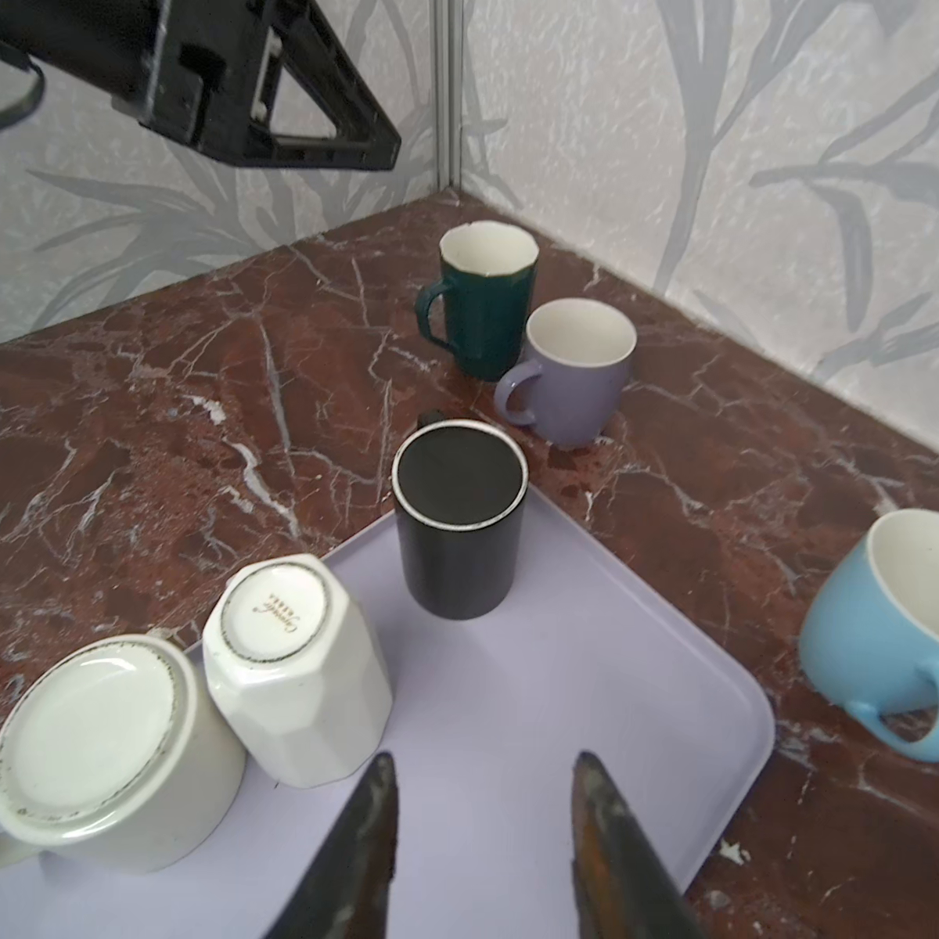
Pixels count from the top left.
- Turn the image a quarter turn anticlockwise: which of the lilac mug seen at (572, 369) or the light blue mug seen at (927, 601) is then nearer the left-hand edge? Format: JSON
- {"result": "the lilac mug"}
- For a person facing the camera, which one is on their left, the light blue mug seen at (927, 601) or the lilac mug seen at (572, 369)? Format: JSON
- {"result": "the light blue mug"}
